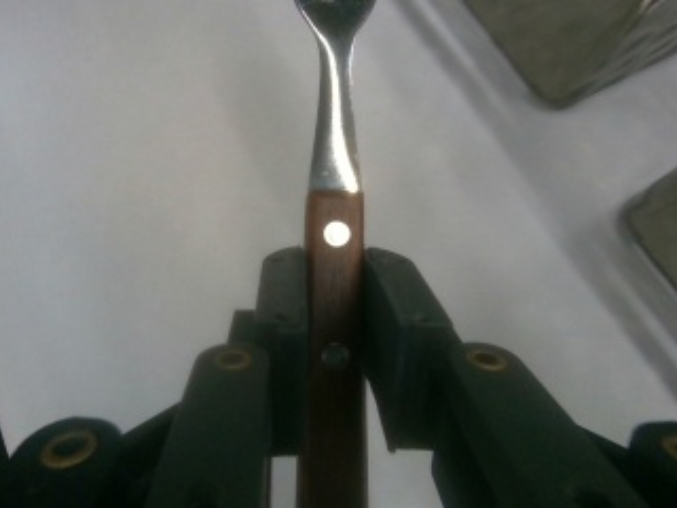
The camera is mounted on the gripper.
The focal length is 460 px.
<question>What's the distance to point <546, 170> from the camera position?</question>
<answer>18.8cm.</answer>
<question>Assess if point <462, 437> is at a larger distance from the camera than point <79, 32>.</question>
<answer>No.</answer>
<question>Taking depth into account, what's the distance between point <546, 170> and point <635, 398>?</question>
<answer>8.7cm.</answer>
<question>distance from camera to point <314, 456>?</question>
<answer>8.3cm.</answer>
